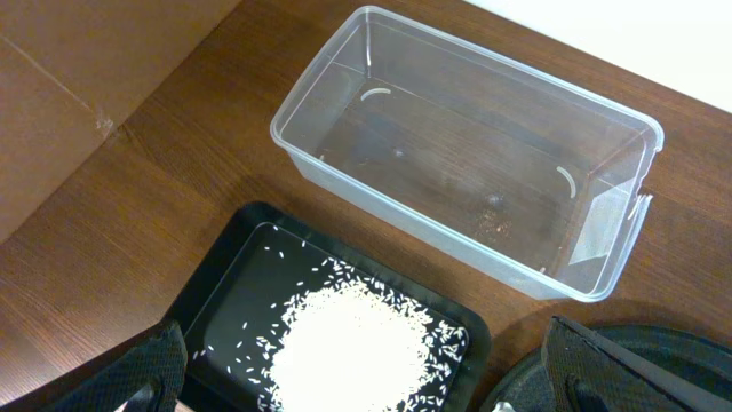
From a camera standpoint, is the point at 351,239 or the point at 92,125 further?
the point at 92,125

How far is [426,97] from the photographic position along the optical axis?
46.0cm

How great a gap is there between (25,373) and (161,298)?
0.14m

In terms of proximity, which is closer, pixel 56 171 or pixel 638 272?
pixel 638 272

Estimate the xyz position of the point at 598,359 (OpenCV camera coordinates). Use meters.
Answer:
(0.046, 0.030, 0.073)

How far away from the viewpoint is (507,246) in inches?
15.50

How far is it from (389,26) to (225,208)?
0.27 metres

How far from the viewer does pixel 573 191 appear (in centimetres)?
41.3

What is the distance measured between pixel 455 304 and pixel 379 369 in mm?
95

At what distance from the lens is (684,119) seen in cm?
44.5

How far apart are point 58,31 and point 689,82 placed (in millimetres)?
699

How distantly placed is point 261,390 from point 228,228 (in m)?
0.16

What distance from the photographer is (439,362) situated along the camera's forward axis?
0.35 metres

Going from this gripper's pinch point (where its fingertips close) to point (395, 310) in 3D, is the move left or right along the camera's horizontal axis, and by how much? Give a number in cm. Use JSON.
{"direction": "right", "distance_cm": 2.9}

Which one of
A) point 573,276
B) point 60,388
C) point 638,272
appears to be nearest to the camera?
point 60,388

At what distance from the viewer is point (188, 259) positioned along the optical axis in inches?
15.67

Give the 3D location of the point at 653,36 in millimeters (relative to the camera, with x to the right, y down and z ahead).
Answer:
(333, -199, 427)

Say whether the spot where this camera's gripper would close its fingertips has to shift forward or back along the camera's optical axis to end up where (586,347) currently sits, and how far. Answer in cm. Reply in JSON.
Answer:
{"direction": "back", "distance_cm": 1.7}

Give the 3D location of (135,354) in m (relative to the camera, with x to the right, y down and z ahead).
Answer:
(-0.048, 0.030, 0.076)

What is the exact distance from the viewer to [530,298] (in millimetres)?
376

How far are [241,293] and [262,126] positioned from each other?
202mm

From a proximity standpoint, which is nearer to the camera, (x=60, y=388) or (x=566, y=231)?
(x=60, y=388)

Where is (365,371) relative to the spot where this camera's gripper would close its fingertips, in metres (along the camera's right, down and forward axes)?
(-0.001, 0.122, 0.257)

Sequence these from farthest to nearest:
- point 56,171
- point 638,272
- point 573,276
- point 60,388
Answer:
1. point 56,171
2. point 638,272
3. point 573,276
4. point 60,388

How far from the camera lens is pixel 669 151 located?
16.94 inches

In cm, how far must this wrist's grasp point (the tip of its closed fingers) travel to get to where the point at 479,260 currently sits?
26.1

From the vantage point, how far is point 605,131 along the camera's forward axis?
360mm
